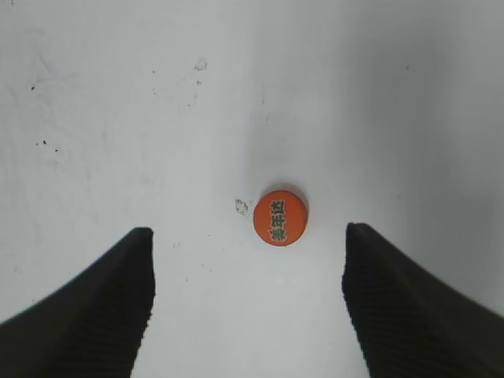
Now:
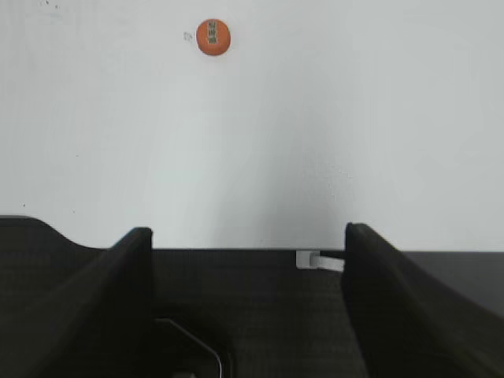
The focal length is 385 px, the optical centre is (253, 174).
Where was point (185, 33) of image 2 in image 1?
[238, 201]
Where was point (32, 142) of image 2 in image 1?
hidden
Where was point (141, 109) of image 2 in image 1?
[179, 317]
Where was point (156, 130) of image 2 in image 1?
[200, 349]
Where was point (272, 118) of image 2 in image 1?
hidden
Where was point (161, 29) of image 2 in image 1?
[200, 192]
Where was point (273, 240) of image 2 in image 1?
out of view
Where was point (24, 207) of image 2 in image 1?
out of view
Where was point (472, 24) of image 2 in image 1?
out of view
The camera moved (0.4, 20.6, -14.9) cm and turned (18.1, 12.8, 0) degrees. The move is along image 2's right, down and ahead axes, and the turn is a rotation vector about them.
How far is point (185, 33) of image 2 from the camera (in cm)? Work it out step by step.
Match in image 1: (238, 201)
Lens distortion: small
With the camera's turn undone = (238, 201) rotated by (-18.1, -12.8, 0) degrees = (144, 334)
Shift in y = 334 - 33 = 301 px
Pixels from centre = 334 - 174 = 160 px
Depth = (focal length * move down - pixels from centre * move ahead) / shift = (385 * 20.6 - 160 * (-14.9)) / 301 = (7931 - (-2384)) / 301 = 10315 / 301 = 34.3 cm
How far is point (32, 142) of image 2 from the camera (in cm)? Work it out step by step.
Match in image 1: hidden, so can't triangulate
Depth by eye: about 31.9 cm
